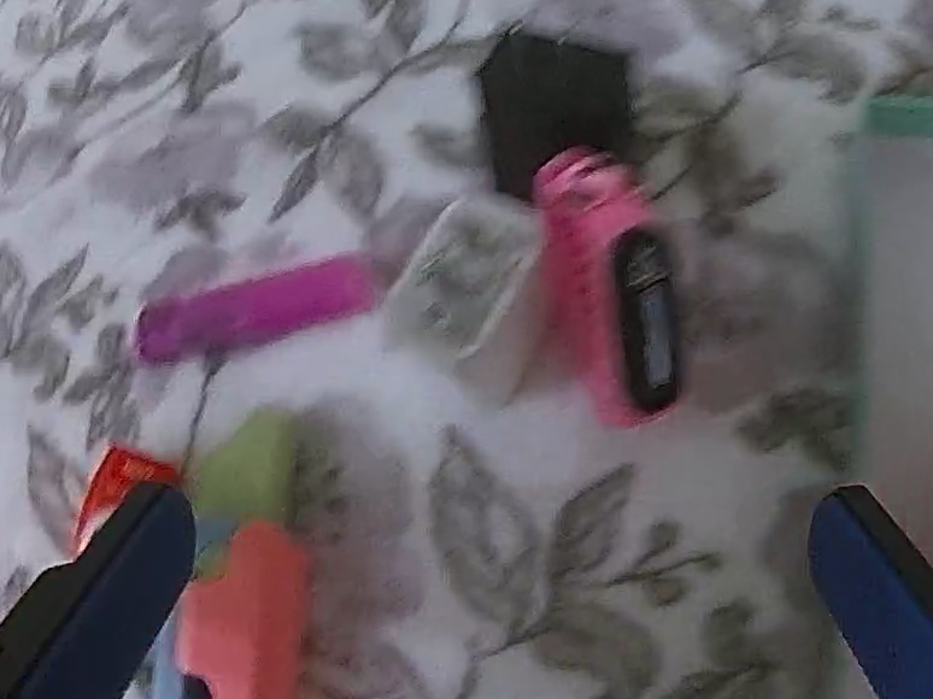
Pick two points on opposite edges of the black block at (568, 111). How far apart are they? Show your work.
Physical size ≈ 4.2 cm
Edges: (479, 117), (633, 108)
Apparent size = √((633 − 479)² + (117 − 108)²) = 154 px
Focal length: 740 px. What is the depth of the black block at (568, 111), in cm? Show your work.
Distance from the camera = focal length × physical size ÷ apparent size = 740 × 4.2 ÷ 154 = 20.2 cm
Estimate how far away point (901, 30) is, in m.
0.24
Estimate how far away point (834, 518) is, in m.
0.10
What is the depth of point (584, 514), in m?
0.19
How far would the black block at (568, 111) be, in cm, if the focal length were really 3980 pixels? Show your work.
Distance from the camera = focal length × physical size ÷ apparent size = 3980 × 4.2 ÷ 154 = 108.5 cm
